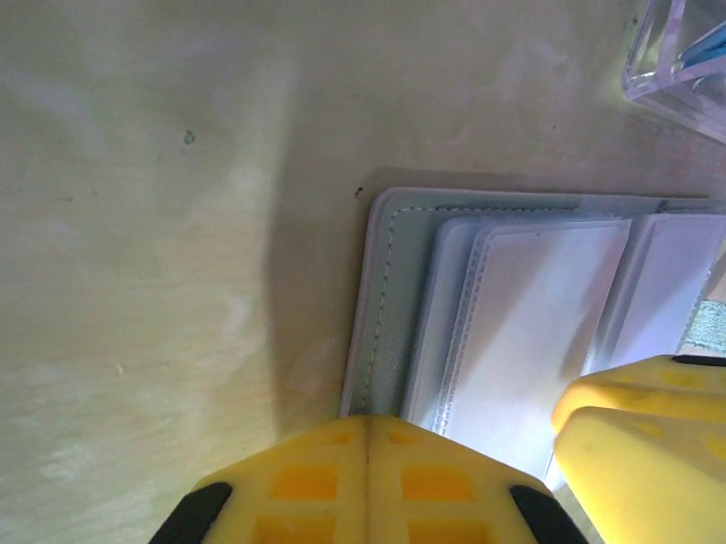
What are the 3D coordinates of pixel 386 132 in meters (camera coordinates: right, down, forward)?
(0.004, -0.023, 0.075)

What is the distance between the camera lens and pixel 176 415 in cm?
7.2

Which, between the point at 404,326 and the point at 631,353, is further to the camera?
the point at 631,353

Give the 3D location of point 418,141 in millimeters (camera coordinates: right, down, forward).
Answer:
(10, -23, 79)

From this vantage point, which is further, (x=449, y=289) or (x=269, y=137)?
(x=449, y=289)

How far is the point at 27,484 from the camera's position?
62 mm

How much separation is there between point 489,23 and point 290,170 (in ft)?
0.15

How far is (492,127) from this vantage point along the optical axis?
0.09 metres

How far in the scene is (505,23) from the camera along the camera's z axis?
0.08m

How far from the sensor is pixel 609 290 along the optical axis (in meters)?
0.13

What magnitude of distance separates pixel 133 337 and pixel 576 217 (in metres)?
0.10

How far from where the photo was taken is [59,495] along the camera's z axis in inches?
2.58

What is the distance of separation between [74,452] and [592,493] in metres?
0.10

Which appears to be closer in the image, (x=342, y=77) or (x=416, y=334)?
(x=342, y=77)

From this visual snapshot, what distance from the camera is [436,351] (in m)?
0.09

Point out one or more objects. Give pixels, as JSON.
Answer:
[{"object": "clear plastic box", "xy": [675, 62]}]

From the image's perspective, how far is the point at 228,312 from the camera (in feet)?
0.23

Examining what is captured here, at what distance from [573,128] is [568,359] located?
0.210 ft
